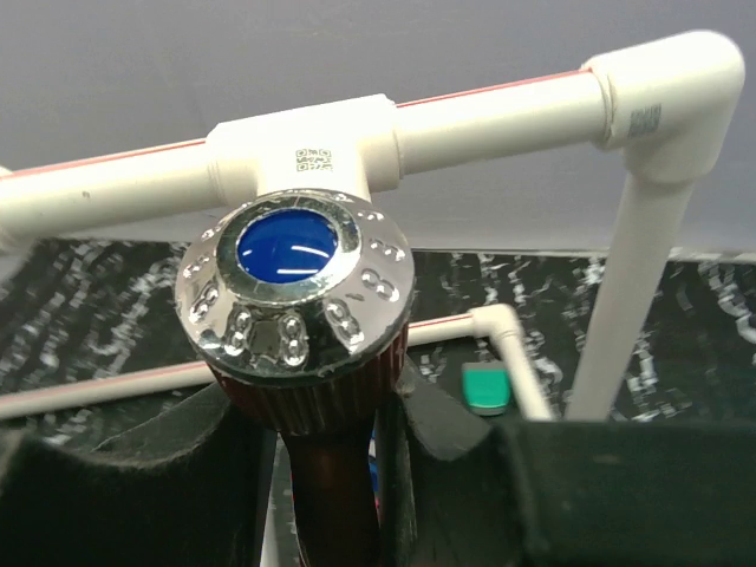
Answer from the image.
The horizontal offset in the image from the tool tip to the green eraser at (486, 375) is 6 inches right.
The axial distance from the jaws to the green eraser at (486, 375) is 7 inches.
